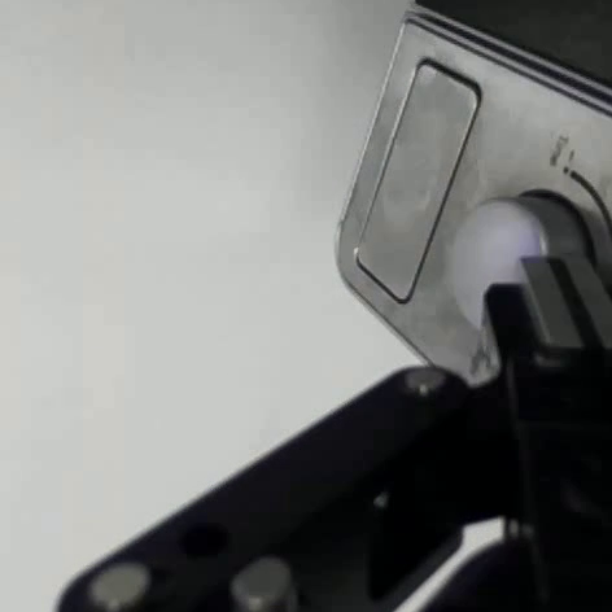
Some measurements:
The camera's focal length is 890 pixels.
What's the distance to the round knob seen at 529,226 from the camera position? 18.3 cm
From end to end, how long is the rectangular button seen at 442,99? 5.9 cm
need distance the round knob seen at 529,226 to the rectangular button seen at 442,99 5.5 cm
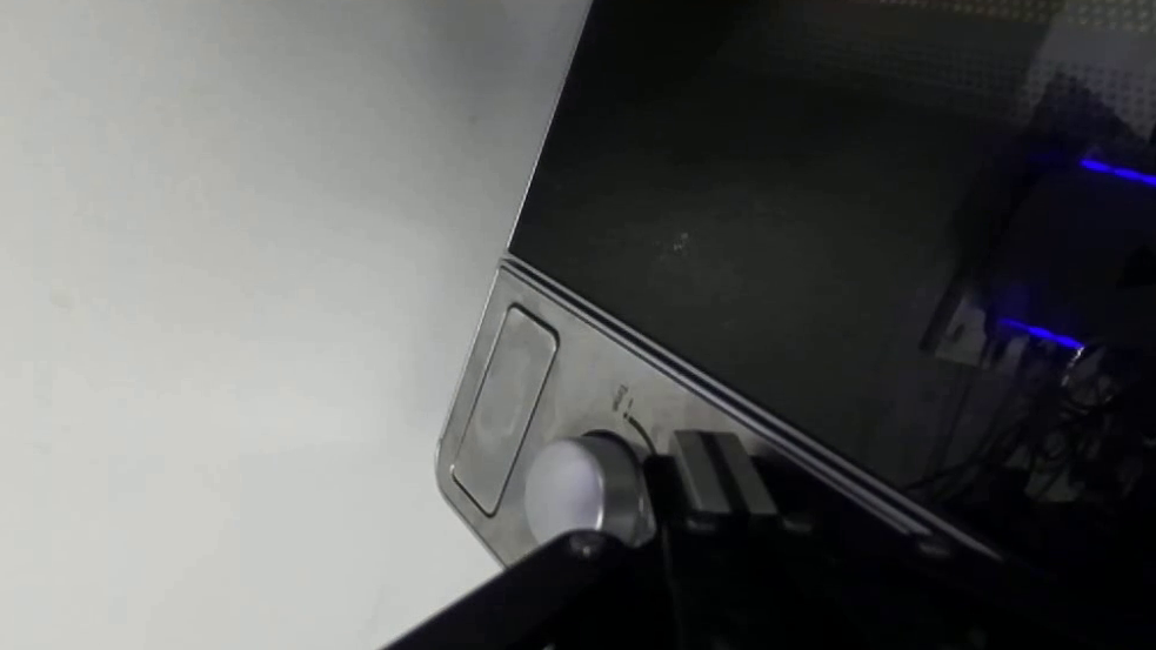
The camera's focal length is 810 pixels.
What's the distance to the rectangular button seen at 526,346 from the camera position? 23.2 cm
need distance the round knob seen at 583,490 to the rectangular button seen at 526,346 5.6 cm
